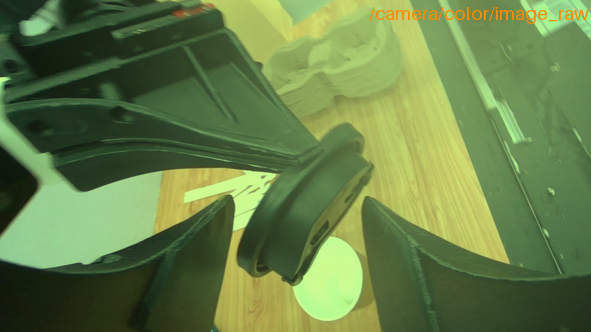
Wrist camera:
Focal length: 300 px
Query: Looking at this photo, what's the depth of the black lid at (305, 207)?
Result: 4.5 in
